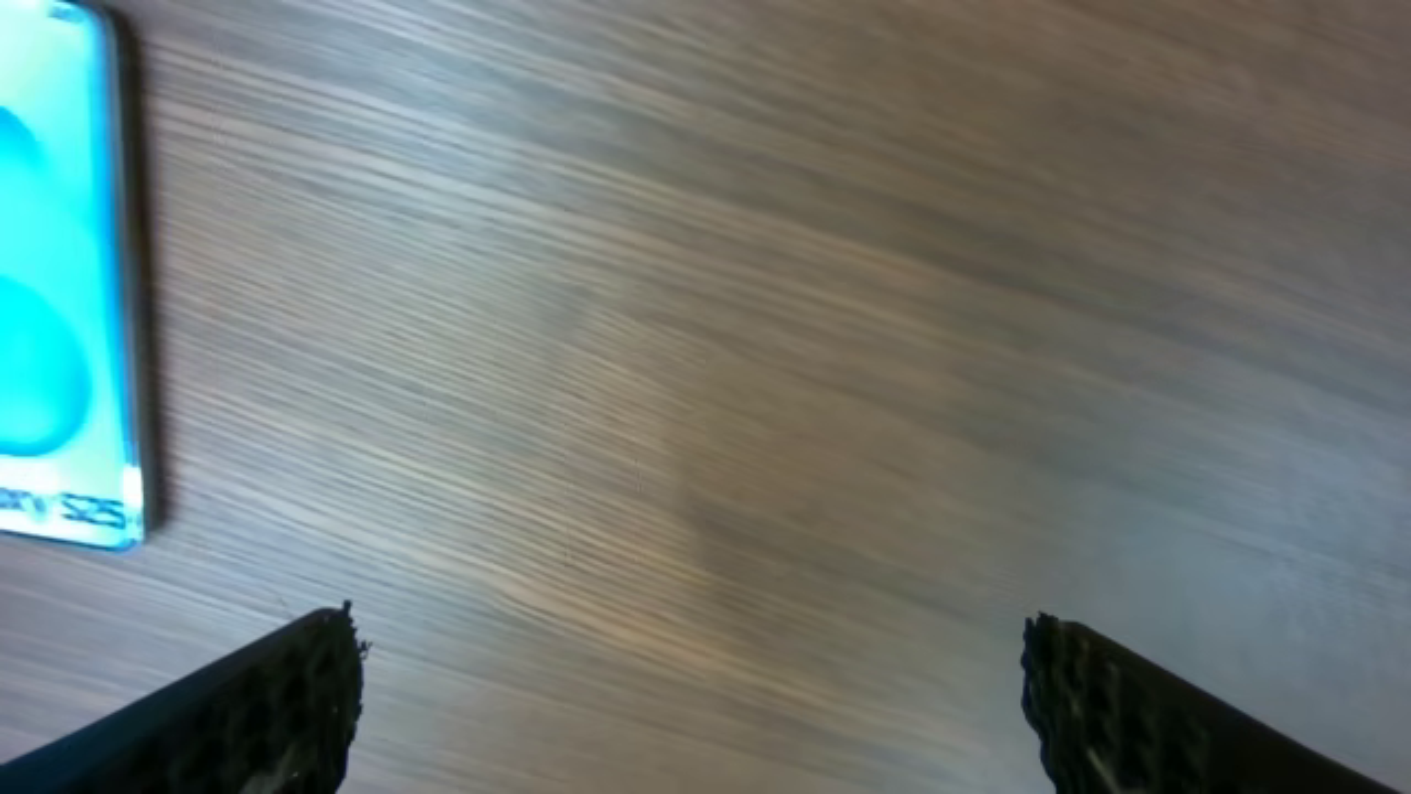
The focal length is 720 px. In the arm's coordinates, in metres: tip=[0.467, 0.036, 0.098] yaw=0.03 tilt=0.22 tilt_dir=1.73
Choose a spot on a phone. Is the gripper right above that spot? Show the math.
Phone: pixel (76, 415)
Going straight down, the gripper lands at: (715, 425)
Gap right in the image: about -0.179 m
Gap up in the image: about 0.002 m
Image right, in the arm's axes = (cos(yaw), sin(yaw)) = (cos(0.03), sin(0.03)) = (1.000, 0.030)
Image up, in the arm's axes = (-sin(yaw), cos(yaw)) = (-0.030, 1.000)
Move = gap right * image right + gap up * image up = -0.179 * (1.000, 0.030) + 0.002 * (-0.030, 1.000) = (-0.179, -0.003) m
New position = tip + move = (0.467, 0.036) + (-0.179, -0.003) = (0.288, 0.033) m
Length of the move = sqrt((-0.179)^2 + (-0.003)^2) = 0.179 m
Lined up (within 0.02 m)? 0.179 >= 0.02, so no
